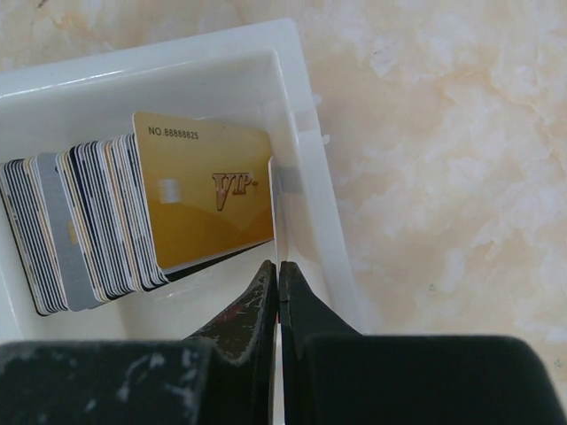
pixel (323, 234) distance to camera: 13.4 cm
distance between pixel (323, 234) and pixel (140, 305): 12.2 cm
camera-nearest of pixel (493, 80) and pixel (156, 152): Pixel (156, 152)
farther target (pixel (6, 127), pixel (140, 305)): Pixel (140, 305)
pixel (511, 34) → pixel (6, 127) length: 25.4 cm
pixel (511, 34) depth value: 21.8 cm
